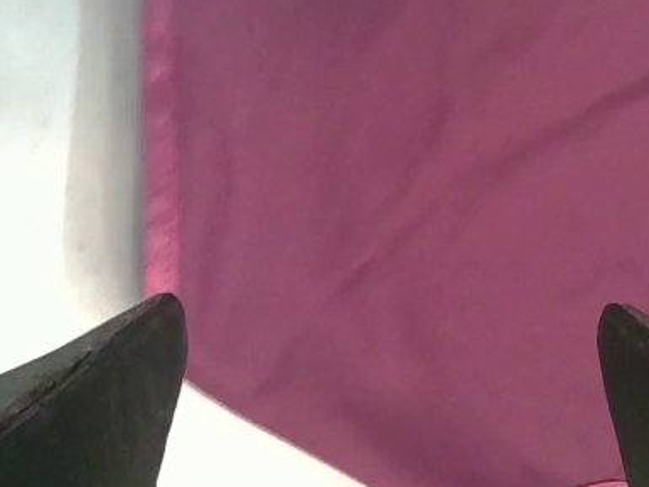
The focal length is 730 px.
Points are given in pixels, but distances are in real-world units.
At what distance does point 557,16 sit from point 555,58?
1.5 centimetres

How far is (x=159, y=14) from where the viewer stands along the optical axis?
0.678 ft

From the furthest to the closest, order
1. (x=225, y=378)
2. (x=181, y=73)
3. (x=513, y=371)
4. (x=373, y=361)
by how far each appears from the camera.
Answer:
(x=513, y=371), (x=373, y=361), (x=225, y=378), (x=181, y=73)

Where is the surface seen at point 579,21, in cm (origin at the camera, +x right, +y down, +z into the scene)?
(9.4, -8.2, 25.7)

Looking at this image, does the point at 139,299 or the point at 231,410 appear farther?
the point at 231,410

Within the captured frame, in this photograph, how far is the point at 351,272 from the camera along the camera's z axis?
25.1 cm

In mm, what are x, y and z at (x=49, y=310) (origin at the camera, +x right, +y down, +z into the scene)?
(-79, 20, 220)

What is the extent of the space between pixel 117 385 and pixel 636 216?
24.0 centimetres

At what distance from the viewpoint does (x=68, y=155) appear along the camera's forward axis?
0.210m

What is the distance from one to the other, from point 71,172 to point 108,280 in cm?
3.4

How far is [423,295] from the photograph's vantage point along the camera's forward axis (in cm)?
26.5

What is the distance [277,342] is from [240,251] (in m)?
0.035

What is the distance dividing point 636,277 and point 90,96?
227 mm

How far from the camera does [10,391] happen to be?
0.329ft

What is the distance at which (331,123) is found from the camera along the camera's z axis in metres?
0.234

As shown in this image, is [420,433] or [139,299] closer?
[139,299]

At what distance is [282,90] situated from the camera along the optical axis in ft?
0.741

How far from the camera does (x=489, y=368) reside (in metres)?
0.285

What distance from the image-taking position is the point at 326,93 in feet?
0.758

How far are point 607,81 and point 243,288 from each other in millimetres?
158

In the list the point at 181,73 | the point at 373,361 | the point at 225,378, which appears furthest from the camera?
the point at 373,361

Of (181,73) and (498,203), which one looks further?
(498,203)

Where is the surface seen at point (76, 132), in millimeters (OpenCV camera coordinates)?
(-68, -31, 209)
